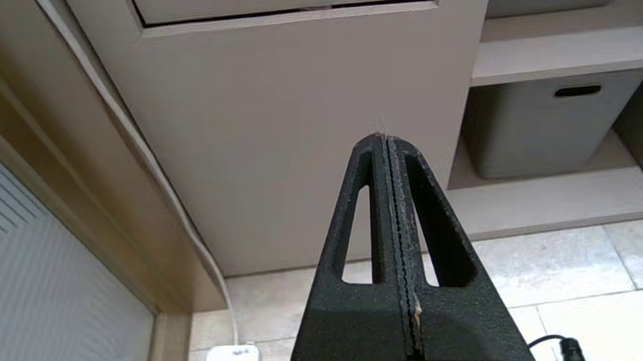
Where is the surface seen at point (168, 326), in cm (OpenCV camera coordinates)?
(-25.8, 24.6, 77.5)

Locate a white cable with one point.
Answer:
(122,113)

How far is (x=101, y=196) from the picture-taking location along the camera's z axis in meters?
0.590

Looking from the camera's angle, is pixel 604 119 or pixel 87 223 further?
pixel 604 119

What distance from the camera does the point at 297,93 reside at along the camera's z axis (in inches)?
20.90

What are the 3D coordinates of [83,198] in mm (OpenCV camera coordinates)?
(-292, 21, 565)

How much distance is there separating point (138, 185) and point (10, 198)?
0.489 ft

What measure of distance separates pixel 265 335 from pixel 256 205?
0.904ft

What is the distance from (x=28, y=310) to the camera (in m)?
0.469

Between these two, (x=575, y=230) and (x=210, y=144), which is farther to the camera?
(x=575, y=230)

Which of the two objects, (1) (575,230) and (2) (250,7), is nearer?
(2) (250,7)

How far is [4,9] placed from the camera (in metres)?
0.382

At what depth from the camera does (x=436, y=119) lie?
58.7 cm

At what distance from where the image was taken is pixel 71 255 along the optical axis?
1.843 ft

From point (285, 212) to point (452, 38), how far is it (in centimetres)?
38.9

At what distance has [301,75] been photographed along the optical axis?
50.9 centimetres

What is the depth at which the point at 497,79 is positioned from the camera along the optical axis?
0.564 metres

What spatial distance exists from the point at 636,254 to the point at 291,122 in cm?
75.9
